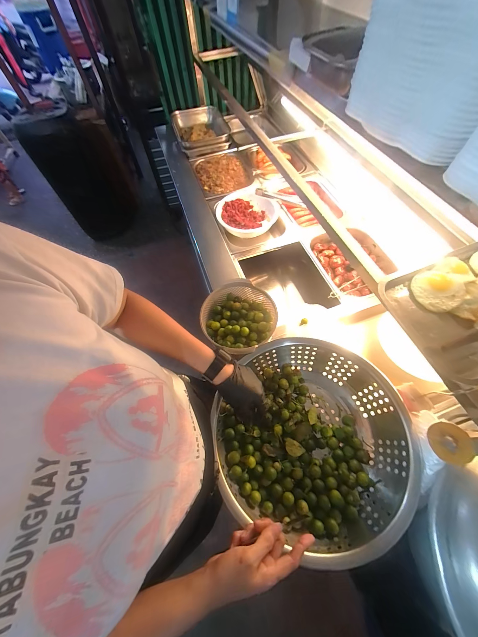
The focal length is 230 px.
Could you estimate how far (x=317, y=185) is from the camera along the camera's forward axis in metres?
0.977

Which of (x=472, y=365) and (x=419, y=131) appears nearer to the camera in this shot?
(x=419, y=131)

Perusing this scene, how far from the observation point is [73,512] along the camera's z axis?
0.599ft

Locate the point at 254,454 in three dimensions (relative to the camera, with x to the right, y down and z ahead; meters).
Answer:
(0.033, 0.286, 0.485)

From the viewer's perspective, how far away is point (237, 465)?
18.24 inches

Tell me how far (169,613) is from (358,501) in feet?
1.125

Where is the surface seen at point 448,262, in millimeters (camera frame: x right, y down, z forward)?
(390, -104, 429)

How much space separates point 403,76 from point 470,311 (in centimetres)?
35.4

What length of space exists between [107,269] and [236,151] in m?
1.176

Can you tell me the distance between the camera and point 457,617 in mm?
350

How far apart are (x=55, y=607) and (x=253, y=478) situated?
0.356 m

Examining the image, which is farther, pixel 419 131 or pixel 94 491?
pixel 419 131

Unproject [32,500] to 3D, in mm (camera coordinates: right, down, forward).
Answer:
(-148, 131, 165)

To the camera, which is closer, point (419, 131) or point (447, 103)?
point (447, 103)

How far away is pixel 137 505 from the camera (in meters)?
0.210

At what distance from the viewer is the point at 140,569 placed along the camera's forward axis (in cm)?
20.3

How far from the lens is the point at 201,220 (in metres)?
1.006

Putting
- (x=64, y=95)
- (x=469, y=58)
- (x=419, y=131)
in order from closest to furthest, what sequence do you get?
1. (x=469, y=58)
2. (x=419, y=131)
3. (x=64, y=95)

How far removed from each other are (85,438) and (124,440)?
33 mm

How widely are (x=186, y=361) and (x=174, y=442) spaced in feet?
0.502

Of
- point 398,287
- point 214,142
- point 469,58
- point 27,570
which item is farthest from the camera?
point 214,142

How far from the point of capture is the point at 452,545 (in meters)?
0.384

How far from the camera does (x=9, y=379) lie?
165mm
